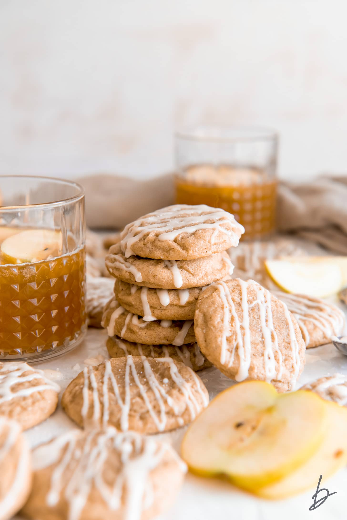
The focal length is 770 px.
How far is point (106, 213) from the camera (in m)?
0.69
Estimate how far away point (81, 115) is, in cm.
80.4
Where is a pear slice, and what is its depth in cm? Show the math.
Location: (254, 434)
Edges: (181, 453), (325, 416)
Apparent span = sqrt((325 - 181)**2 + (453 - 416)**2) = 149 px
Actual span ~ 6.5 cm
Distance = focal length * actual span / apparent span = 770 * 6.5 / 149 = 33.6 cm
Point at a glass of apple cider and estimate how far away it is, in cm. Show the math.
Location: (230, 174)
Edges: (181, 130), (275, 213)
Apparent span = sqrt((275 - 181)**2 + (213 - 130)**2) = 125 px
Actual span ~ 10.5 cm
Distance = focal length * actual span / apparent span = 770 * 10.5 / 125 = 64.7 cm
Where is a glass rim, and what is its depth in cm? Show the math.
Location: (223, 132)
Edges: (174, 132), (277, 133)
Apparent span = sqrt((277 - 174)**2 + (133 - 132)**2) = 103 px
Actual span ~ 9.4 cm
Distance = focal length * actual span / apparent span = 770 * 9.4 / 103 = 70.3 cm
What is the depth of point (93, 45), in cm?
77.7
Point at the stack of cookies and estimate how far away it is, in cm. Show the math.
Location: (166, 280)
Edges: (132, 354), (202, 205)
Apparent span = sqrt((202 - 132)**2 + (354 - 205)**2) = 165 px
Actual span ~ 8.7 cm
Distance = focal length * actual span / apparent span = 770 * 8.7 / 165 = 40.6 cm
